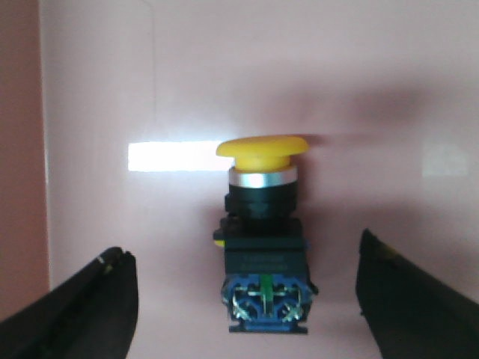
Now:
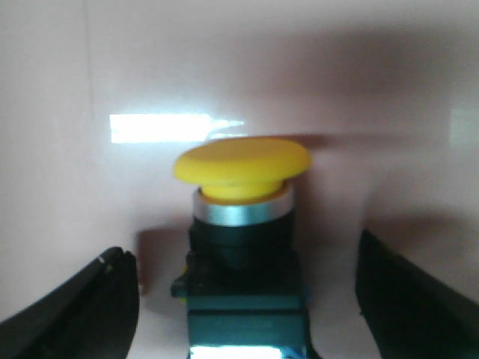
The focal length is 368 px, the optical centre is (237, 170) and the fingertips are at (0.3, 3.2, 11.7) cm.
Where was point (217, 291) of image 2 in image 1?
[245, 235]
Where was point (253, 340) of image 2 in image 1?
[269, 270]
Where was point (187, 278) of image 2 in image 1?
[223, 230]
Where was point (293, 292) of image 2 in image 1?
[297, 235]
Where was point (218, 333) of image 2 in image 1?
[245, 265]
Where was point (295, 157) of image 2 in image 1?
[298, 143]
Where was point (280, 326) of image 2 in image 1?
[288, 259]
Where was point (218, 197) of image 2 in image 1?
[246, 169]
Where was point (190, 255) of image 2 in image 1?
[224, 217]
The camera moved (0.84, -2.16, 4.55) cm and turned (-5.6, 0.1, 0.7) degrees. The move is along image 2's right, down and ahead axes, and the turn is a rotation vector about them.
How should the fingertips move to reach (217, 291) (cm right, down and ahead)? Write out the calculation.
Same point in image 1: (245, 235)
Lens distortion: small
Without the rotation = (245, 235) rotated by (5.6, -0.1, -0.7) degrees = (245, 198)
Shift in y = 198 − 291 = -93 px
Pixels from centre = 198 − 170 = 28 px
Depth = (focal length × move down − pixels from centre × move ahead) ÷ shift = (368 × (-2.16) − 28 × 4.55) ÷ (-93) = (-794.88 − 127.4) ÷ (-93) = -922.28 ÷ (-93) = 9.9 cm
Right of the camera = (x − centre x) × depth ÷ focal length = (217 − 237) × 9.9 ÷ 368 = -0.5 cm
Down from the camera = (y − centre y) × depth ÷ focal length = (291 − 170) × 9.9 ÷ 368 = 3.3 cm
From the fingertips = (right, down, depth) − fingertips = (-0.5, 3.3, 9.9) − (0.3, 3.2, 11.7) = (-0.8, 0.1, -1.8) cm
If I closed now, would that point be between the fingertips? yes
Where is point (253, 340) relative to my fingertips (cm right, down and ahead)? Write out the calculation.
Same point in image 1: (269, 270)
Lens distortion: small
Without the rotation = (269, 270) rotated by (5.6, -0.1, -0.7) degrees = (269, 232)
Shift in y = 232 − 340 = -108 px
Pixels from centre = 232 − 170 = 62 px
Depth = (focal length × move down − pixels from centre × move ahead) ÷ shift = (368 × (-2.16) − 62 × 4.55) ÷ (-108) = (-794.88 − 282.1) ÷ (-108) = -1076.98 ÷ (-108) = 10.0 cm
Right of the camera = (x − centre x) × depth ÷ focal length = (253 − 237) × 10.0 ÷ 368 = 0.4 cm
Down from the camera = (y − centre y) × depth ÷ focal length = (340 − 170) × 10.0 ÷ 368 = 4.6 cm
From the fingertips = (right, down, depth) − fingertips = (0.4, 4.6, 10.0) − (0.3, 3.2, 11.7) = (0.1, 1.4, -1.7) cm
If I closed now, would that point be between the fingertips? yes
